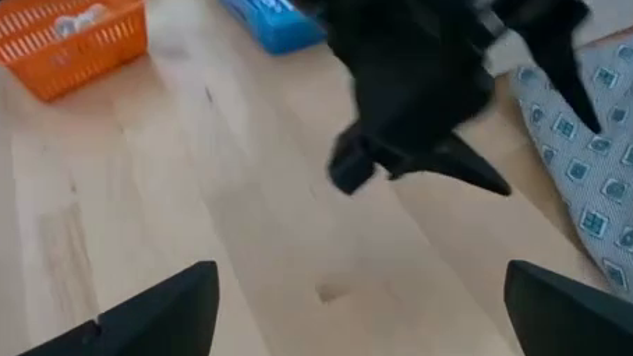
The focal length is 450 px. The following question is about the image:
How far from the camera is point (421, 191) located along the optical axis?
36.6cm

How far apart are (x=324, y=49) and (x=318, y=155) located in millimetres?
160

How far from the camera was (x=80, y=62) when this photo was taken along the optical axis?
0.45 m

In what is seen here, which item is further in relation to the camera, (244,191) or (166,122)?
(166,122)

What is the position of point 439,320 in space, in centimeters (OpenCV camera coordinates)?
(8.2, 9.4, 29.2)

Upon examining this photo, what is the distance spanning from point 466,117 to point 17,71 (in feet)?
1.31

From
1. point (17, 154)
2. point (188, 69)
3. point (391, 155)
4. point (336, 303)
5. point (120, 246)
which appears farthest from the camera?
point (188, 69)

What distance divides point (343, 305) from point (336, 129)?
0.17 meters

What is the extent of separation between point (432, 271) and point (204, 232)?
173mm

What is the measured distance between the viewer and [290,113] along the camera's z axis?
17.05 inches

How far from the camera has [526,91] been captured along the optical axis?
421mm

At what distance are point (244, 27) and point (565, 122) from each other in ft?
1.16

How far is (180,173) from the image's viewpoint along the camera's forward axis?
387 millimetres

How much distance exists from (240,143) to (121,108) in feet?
0.43

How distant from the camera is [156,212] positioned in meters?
0.36

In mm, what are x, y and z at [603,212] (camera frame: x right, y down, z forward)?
(208, 25, 321)

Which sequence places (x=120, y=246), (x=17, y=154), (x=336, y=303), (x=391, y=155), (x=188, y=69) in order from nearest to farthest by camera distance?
(x=391, y=155) → (x=336, y=303) → (x=120, y=246) → (x=17, y=154) → (x=188, y=69)

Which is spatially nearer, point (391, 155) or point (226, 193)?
point (391, 155)

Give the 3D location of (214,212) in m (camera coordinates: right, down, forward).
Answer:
(-0.081, 0.028, 0.358)

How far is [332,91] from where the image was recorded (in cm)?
45.3

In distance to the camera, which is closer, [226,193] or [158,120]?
[226,193]

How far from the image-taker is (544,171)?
0.38 metres

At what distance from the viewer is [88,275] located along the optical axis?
0.32 metres
